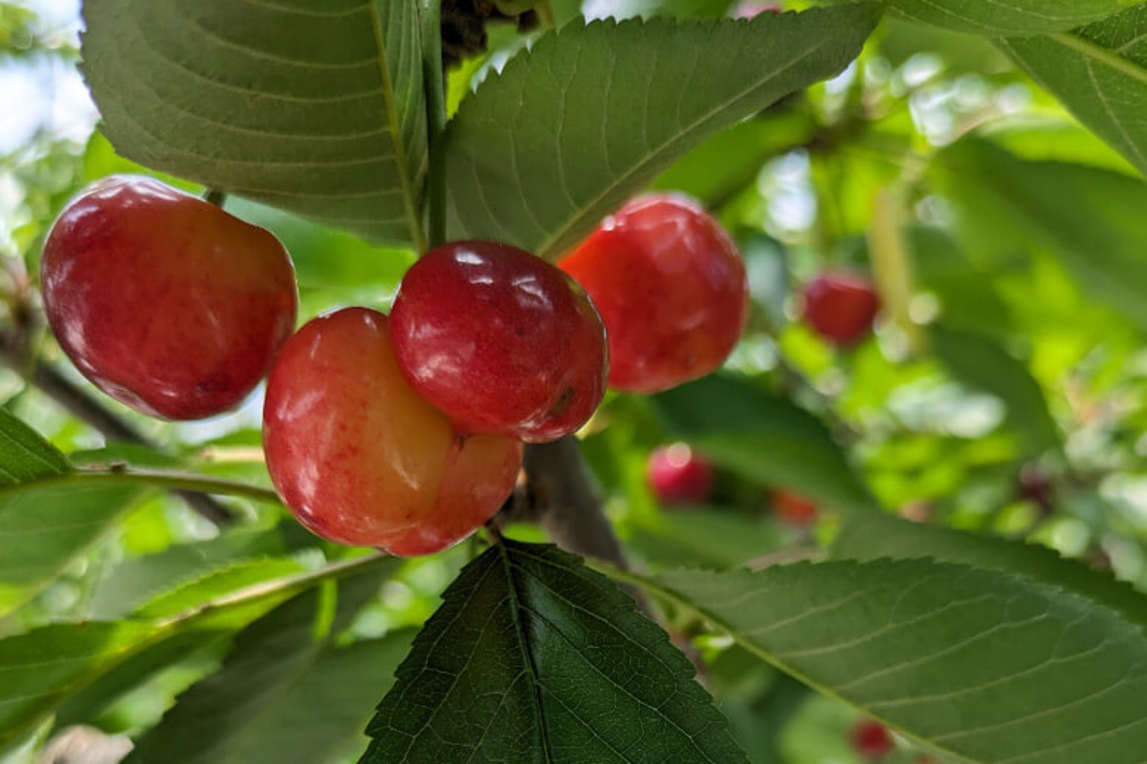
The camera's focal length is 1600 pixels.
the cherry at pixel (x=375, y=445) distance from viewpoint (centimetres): 14
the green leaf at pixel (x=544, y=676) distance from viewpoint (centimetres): 15
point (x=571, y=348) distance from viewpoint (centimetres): 14
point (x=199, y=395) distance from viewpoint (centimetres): 15
